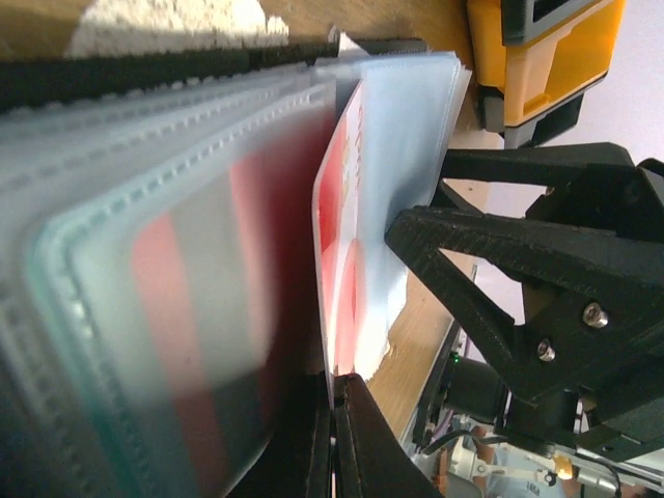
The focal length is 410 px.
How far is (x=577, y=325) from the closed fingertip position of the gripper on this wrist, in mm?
78

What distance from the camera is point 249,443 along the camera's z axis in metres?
0.072

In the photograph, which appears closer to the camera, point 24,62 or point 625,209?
point 24,62

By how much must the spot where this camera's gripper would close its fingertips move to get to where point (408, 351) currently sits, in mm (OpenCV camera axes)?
(50, 30, 173)

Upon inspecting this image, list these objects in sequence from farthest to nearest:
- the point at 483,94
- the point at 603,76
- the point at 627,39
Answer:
the point at 627,39 > the point at 483,94 > the point at 603,76

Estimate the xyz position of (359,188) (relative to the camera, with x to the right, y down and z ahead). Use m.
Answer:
(0.007, -0.016, 0.101)

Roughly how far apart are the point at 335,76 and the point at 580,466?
0.784m

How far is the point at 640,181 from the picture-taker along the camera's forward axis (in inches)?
5.51

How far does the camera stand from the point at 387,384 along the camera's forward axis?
0.754 feet

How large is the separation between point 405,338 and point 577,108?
0.945ft

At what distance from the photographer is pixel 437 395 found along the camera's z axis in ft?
1.452

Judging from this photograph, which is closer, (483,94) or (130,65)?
(130,65)

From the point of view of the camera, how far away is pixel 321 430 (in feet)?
0.227

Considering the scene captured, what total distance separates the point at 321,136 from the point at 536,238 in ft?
0.235

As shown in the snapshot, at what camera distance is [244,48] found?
64 millimetres

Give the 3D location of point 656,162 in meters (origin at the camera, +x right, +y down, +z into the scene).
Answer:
(0.127, -0.036, 0.157)

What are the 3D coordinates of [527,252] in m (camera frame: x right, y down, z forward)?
(0.054, 0.000, 0.112)

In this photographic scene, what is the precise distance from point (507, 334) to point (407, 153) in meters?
0.072

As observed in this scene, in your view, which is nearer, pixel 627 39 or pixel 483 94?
pixel 483 94

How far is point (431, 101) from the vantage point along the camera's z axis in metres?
0.117

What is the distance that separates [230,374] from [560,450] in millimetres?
453

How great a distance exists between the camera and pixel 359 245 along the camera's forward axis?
0.360ft

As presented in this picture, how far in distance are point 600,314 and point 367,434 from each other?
0.083 metres

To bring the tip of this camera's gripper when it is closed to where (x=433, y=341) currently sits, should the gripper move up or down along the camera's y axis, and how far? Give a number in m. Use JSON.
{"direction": "down", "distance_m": 0.050}

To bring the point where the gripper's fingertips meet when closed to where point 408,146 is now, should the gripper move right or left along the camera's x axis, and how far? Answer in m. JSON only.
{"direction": "right", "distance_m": 0.022}

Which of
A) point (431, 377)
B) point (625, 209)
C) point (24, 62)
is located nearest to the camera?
point (24, 62)

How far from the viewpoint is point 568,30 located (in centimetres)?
17.9
